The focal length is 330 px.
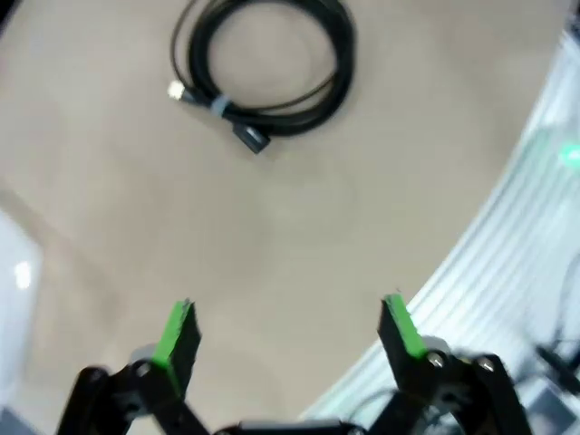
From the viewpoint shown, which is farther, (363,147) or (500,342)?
(500,342)

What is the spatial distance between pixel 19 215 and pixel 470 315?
67.0cm

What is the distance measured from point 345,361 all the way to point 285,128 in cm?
24.3

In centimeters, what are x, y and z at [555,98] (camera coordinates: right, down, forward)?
(46.1, -21.5, 40.2)

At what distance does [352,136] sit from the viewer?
0.28 m

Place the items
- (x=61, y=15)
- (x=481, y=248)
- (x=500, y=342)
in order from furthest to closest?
1. (x=500, y=342)
2. (x=481, y=248)
3. (x=61, y=15)

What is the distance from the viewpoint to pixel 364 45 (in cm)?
26.3

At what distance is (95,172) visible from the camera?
28.6cm

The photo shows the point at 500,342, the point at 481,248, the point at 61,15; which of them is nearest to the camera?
the point at 61,15

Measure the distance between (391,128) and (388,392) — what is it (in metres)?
0.46

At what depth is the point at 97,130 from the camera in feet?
0.91

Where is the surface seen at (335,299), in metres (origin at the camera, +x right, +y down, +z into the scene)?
(0.045, 0.074, 0.310)

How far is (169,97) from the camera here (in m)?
0.27

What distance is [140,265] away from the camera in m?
0.30

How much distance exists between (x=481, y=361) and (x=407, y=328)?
3.1cm

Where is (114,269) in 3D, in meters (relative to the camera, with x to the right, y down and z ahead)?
(-0.181, 0.049, 0.306)

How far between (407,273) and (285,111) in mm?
191

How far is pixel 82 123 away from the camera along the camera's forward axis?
276mm

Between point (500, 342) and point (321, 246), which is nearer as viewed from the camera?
point (321, 246)

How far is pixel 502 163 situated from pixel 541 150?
0.822 ft

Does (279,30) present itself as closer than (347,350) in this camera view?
Yes

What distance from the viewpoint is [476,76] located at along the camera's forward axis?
10.45 inches

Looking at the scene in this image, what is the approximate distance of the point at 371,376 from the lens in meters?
0.50
